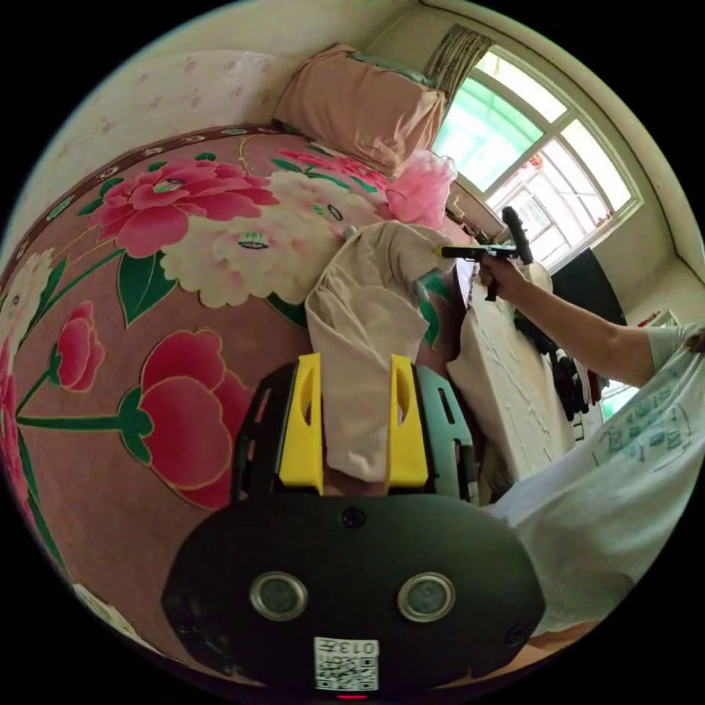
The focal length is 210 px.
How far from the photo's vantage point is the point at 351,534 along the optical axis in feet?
0.137

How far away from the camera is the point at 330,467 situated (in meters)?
0.180

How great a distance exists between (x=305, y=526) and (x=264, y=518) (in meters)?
0.012

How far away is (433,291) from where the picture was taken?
1.387 feet

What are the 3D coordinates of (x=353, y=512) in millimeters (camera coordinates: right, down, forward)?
(-1, 43, 49)

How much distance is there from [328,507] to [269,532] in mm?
18

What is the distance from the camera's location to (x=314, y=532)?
4.2 centimetres

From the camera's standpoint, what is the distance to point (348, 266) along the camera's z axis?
0.290 meters

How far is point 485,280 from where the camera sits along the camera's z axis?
0.344 metres

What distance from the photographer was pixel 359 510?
1.89 inches

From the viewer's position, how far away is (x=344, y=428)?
0.601 feet

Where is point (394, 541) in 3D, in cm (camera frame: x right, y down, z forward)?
(1.0, 4.7, 4.0)

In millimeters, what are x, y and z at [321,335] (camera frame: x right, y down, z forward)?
(-37, -23, 215)

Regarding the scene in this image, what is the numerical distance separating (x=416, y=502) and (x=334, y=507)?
0.076 ft

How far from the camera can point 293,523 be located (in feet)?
0.142
